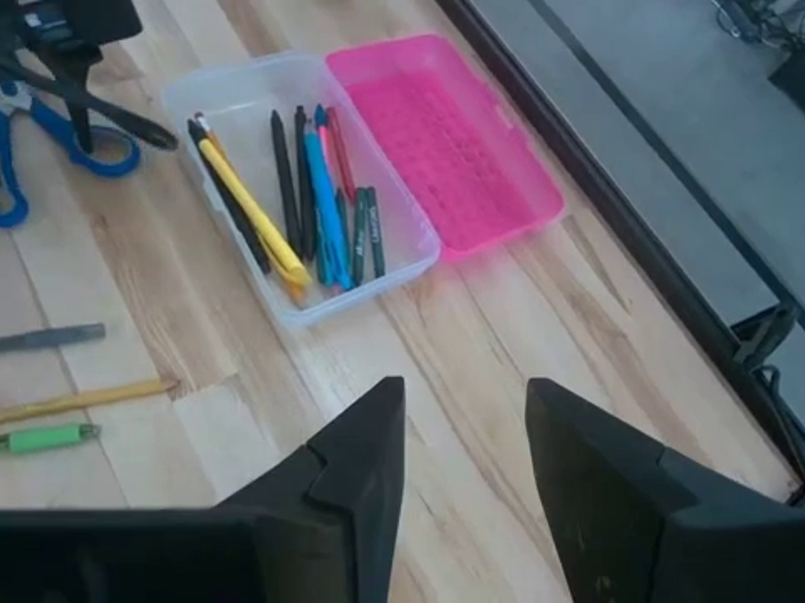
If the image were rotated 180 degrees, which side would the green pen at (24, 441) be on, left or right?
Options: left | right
right
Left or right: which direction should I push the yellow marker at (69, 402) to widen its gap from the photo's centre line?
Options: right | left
left
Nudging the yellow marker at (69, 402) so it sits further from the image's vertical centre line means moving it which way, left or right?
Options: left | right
left
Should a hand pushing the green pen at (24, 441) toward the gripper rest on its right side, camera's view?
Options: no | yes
no
